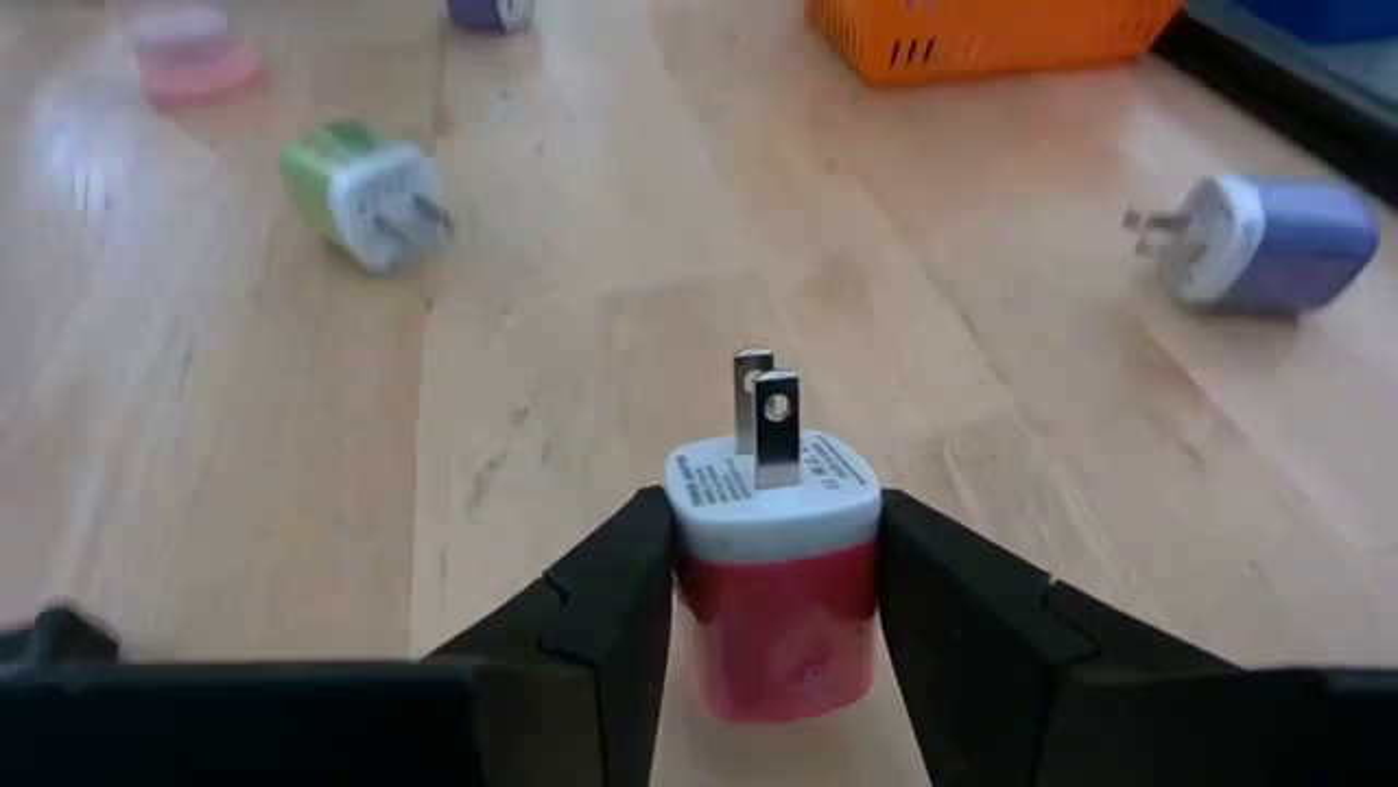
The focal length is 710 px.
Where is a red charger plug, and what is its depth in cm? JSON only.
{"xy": [776, 602], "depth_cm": 9.5}
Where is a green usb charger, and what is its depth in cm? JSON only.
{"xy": [363, 193], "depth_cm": 18.4}
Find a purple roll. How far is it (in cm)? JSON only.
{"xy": [1254, 237], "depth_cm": 17.4}
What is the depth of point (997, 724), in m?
0.07
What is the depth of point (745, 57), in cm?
30.0
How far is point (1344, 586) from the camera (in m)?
0.14
